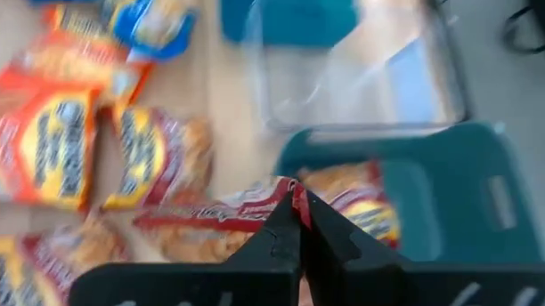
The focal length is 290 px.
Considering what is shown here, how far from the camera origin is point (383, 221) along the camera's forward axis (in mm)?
325

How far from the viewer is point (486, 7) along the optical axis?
5.720ft

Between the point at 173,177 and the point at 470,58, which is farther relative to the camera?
the point at 470,58

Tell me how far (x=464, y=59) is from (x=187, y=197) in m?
1.822

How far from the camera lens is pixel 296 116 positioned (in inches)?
15.24

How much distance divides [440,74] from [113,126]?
1.589 feet

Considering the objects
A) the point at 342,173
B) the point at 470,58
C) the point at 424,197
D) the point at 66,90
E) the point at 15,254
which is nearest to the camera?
the point at 15,254

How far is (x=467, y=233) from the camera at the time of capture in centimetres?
35.0

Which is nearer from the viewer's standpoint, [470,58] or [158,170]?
[158,170]

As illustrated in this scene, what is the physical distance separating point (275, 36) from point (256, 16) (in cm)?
5.0

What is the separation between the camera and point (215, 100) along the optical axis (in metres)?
0.365

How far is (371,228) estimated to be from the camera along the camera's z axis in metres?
0.318

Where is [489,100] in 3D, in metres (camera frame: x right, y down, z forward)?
(1.188, -0.285, 1.549)

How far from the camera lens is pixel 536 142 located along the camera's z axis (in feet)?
5.124

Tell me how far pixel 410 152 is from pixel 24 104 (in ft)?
1.429

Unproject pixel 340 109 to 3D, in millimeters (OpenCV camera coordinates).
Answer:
(96, -61, 407)

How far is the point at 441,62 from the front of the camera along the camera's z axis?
465mm

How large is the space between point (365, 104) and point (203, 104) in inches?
9.03

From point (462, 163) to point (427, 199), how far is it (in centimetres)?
7.1

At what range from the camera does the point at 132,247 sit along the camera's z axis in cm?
30.2

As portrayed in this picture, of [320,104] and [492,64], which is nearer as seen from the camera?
[320,104]

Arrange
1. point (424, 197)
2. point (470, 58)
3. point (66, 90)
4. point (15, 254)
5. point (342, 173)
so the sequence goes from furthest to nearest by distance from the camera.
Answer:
point (470, 58) → point (424, 197) → point (342, 173) → point (66, 90) → point (15, 254)

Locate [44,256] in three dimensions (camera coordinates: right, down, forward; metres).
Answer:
(-0.189, 0.086, 0.240)
